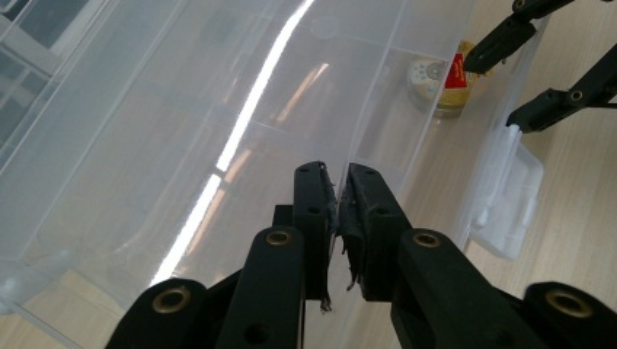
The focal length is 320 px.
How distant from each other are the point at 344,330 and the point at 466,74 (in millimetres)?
239

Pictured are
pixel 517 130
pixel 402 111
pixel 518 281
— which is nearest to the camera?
pixel 517 130

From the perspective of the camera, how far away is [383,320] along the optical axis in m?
0.246

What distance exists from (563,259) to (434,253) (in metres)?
0.240

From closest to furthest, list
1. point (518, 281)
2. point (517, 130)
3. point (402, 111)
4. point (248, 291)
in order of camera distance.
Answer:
1. point (248, 291)
2. point (517, 130)
3. point (518, 281)
4. point (402, 111)

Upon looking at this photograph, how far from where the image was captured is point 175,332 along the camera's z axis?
0.168 ft

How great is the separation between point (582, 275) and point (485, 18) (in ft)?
0.831

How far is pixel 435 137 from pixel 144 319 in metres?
0.281

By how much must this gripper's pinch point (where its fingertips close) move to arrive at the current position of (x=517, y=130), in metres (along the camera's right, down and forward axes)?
(0.113, -0.034, 0.070)

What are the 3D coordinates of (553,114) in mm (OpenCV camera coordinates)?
(138, -34, 176)

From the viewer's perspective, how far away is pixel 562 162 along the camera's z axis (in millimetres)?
259

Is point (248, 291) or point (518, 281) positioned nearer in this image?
point (248, 291)

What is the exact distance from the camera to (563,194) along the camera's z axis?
0.251 meters

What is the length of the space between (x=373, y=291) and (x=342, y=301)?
0.605 ft

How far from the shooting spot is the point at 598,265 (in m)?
0.230

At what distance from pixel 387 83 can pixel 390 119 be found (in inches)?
1.56

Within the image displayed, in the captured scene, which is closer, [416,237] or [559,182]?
[416,237]

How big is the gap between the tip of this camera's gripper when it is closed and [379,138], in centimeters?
18.9

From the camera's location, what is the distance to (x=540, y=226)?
0.246 m

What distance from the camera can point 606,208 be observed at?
24.2cm

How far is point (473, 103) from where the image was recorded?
0.290 metres

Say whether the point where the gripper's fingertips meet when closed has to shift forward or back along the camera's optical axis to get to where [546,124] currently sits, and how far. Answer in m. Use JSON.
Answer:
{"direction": "forward", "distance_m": 0.071}

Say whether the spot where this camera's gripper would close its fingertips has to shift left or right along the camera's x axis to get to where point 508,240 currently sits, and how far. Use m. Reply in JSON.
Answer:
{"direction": "right", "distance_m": 0.118}

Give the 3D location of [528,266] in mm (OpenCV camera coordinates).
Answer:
(168, 70, 239)

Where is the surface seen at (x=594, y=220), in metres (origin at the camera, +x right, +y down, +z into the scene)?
(0.219, 0.035, 0.240)

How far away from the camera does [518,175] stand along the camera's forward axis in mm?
207

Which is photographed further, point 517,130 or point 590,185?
point 590,185
